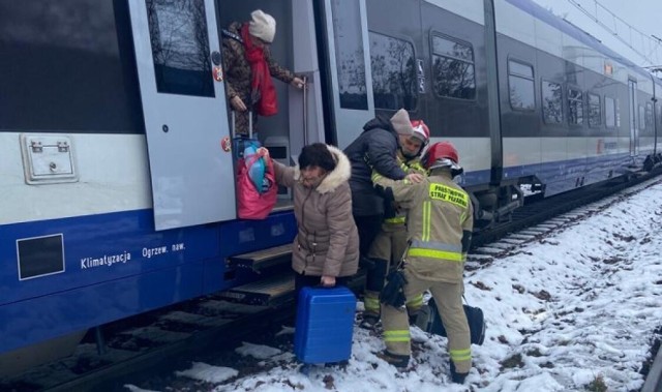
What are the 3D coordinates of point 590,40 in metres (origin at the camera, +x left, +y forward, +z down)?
(-5.86, 14.91, -3.51)

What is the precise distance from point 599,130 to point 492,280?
30.3ft

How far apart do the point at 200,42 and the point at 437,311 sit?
2.69 m

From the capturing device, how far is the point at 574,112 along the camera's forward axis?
13008 mm

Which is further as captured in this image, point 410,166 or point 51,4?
point 410,166

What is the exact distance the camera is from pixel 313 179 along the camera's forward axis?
4.50 metres

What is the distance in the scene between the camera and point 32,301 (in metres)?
3.40

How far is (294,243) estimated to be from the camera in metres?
4.76

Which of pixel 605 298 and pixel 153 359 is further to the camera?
pixel 605 298

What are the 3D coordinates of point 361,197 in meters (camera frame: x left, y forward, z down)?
(-0.24, 5.24, 0.01)

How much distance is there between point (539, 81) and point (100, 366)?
8804 millimetres

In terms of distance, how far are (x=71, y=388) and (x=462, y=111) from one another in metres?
5.86

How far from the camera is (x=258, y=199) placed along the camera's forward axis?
4.81 m

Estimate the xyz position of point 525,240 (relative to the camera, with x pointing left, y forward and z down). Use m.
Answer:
(-2.96, 10.01, 0.68)

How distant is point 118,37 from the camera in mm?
3918

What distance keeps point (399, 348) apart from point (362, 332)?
24.9 inches

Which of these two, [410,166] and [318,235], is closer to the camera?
[318,235]

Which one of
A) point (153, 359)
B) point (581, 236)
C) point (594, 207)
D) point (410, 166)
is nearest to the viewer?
point (153, 359)

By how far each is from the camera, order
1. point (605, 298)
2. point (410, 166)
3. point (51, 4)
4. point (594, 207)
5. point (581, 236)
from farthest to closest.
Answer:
point (594, 207) > point (581, 236) > point (605, 298) > point (410, 166) > point (51, 4)

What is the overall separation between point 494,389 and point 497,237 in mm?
5864

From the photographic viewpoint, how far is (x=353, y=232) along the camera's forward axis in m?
4.62

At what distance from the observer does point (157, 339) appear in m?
5.16

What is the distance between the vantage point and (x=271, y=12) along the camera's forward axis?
610cm
